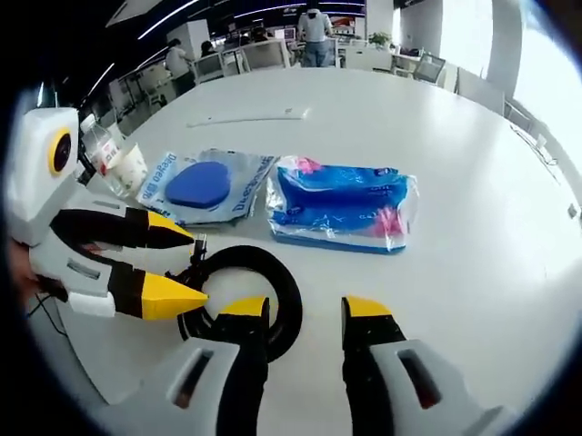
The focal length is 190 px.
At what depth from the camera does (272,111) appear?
0.363 metres

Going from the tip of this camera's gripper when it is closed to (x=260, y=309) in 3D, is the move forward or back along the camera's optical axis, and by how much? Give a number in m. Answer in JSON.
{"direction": "back", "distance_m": 0.039}

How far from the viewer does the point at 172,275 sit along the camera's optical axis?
0.464 ft

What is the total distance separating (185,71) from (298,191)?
12.149ft

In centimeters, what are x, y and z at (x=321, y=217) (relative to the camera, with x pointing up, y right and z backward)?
(-0.6, 1.9, -17.7)

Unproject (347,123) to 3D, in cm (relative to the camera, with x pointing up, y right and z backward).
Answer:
(15.4, 8.2, -30.9)

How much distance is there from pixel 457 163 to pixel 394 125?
0.451 feet

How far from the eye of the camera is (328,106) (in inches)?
14.27

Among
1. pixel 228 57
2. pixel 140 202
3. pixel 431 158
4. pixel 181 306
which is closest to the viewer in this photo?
pixel 181 306

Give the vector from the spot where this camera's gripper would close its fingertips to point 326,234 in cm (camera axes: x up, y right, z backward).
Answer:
(3.4, 1.1, -4.1)

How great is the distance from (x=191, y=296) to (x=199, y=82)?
10.195 feet

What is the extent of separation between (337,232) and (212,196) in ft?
0.469

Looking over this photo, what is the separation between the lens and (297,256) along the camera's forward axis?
0.166 m

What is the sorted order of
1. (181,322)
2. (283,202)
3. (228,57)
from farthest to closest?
(228,57) > (283,202) > (181,322)

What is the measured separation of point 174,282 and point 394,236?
0.177 m

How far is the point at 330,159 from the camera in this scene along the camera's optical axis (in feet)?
0.805

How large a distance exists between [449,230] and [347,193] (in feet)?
0.416

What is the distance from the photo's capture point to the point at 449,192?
198 mm

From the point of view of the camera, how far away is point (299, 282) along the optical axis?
0.497ft

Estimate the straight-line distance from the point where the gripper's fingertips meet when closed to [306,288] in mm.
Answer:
23

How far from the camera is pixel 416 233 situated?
0.168 metres

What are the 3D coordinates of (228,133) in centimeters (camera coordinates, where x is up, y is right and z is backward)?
(14.7, -13.7, -32.4)

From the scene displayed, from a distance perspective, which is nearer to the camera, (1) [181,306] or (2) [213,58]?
(1) [181,306]

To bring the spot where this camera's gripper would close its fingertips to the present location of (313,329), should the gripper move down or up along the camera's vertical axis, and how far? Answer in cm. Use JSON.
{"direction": "down", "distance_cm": 3.5}

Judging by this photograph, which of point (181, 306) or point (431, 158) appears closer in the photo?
point (181, 306)

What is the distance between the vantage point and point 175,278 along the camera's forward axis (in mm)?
140

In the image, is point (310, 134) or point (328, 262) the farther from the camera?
point (310, 134)
